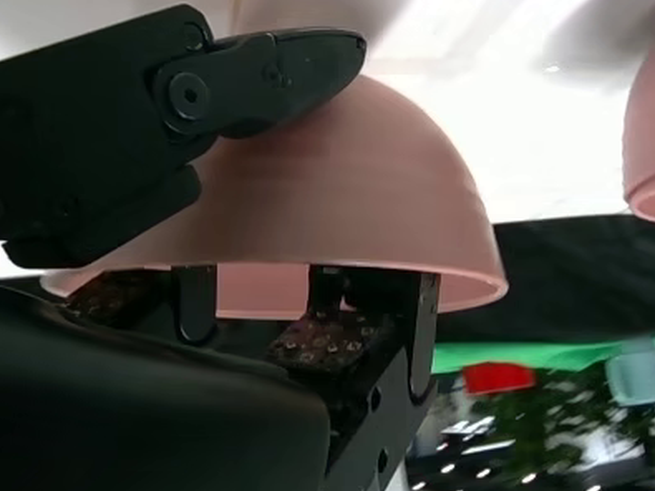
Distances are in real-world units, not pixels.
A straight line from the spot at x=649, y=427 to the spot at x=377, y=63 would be 161.6 inches long.
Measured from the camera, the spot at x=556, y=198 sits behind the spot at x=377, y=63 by 10.5 inches.
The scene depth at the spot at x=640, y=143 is 8.3 inches.
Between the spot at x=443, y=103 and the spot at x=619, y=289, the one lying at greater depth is the spot at x=619, y=289.
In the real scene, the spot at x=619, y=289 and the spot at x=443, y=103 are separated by 28.3 inches, point to point.
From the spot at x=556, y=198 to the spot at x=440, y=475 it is 189.2 inches.
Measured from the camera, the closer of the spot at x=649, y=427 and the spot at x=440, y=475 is the spot at x=649, y=427.
